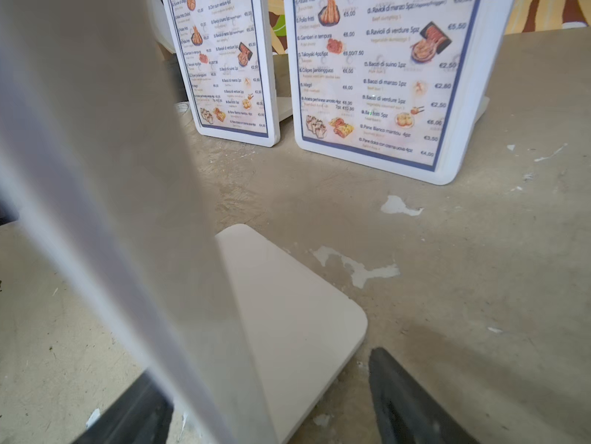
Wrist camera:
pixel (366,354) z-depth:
16 centimeters
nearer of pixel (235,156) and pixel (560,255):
pixel (560,255)
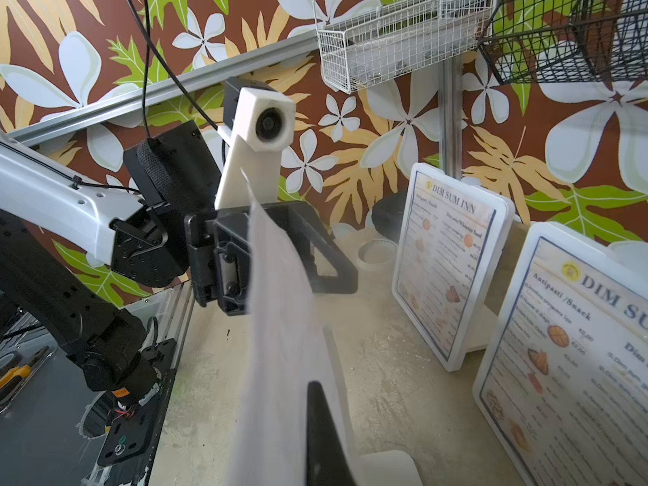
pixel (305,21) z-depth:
54 centimeters
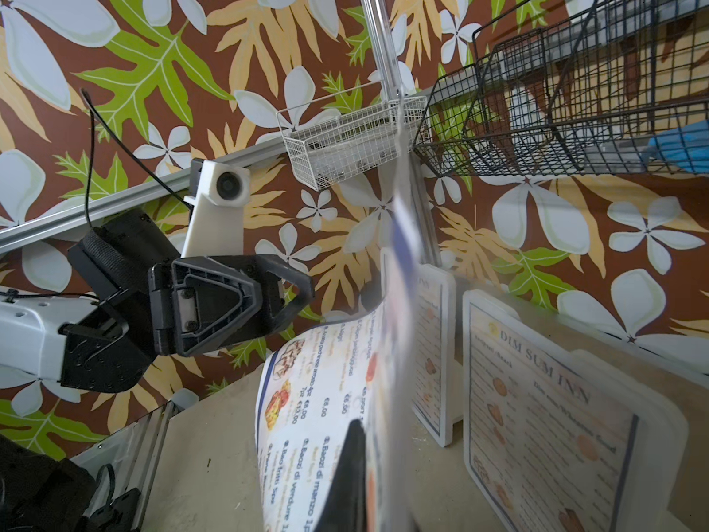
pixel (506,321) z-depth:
24 centimeters
